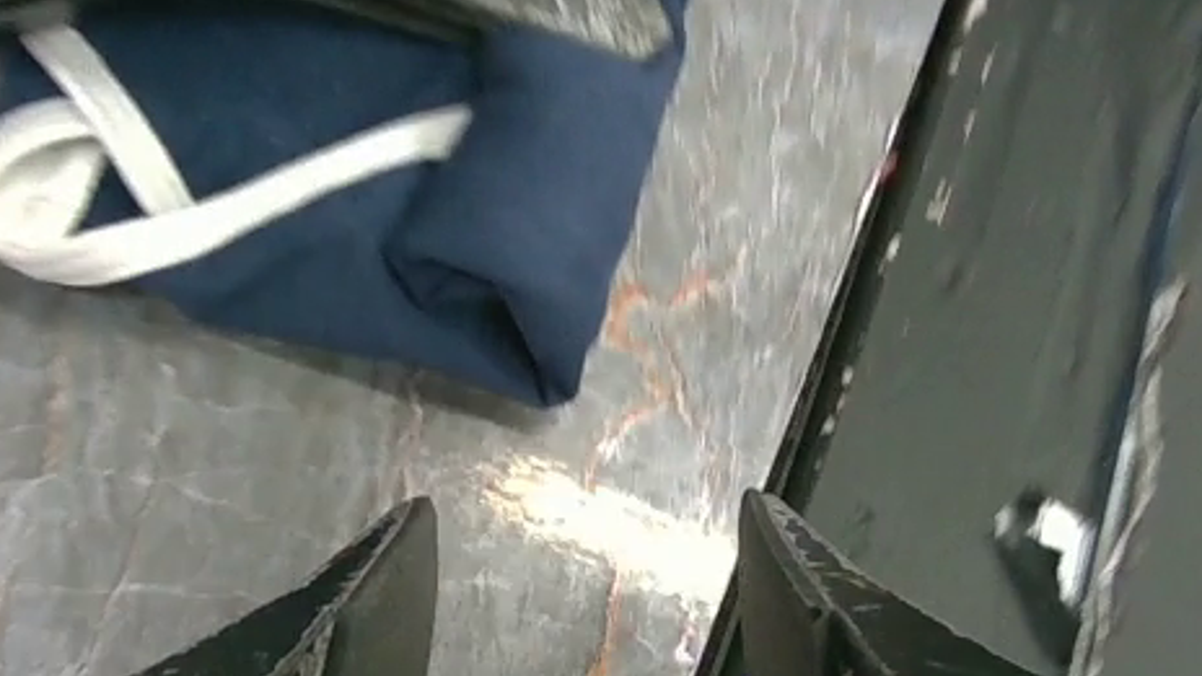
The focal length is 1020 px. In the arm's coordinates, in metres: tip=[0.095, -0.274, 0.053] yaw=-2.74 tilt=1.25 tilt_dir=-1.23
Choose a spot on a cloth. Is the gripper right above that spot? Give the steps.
Cloth: at (462, 265)
Where the gripper would land: (551, 576)
Offset right in the image ≈ -0.021 m
Offset up in the image ≈ 0.044 m
Image right, in the arm's axes = (cos(yaw), sin(yaw)) = (cos(-2.74), sin(-2.74)) = (-0.920, -0.391)
Image up, in the arm's axes = (-sin(yaw), cos(yaw)) = (0.391, -0.920)
Move = offset right × image right + offset up × image up = -0.021 × (-0.920, -0.391) + 0.044 × (0.391, -0.920) = (0.037, -0.032) m
New position = tip + move = (0.095, -0.274) + (0.037, -0.032) = (0.132, -0.306) m
Distance to move = √(0.037² + (-0.032)²) = 0.049 m
Lined up (within 0.02 m)? 0.049 ≥ 0.02, so no
